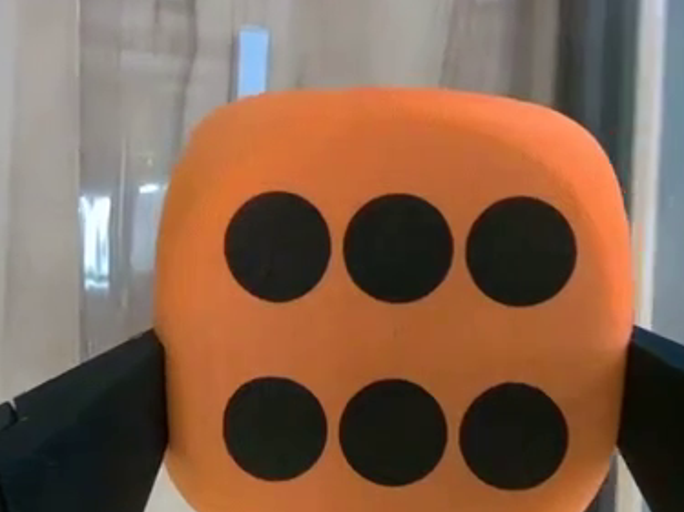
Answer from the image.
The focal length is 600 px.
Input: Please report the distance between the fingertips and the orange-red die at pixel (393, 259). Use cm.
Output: Around 2.7 cm
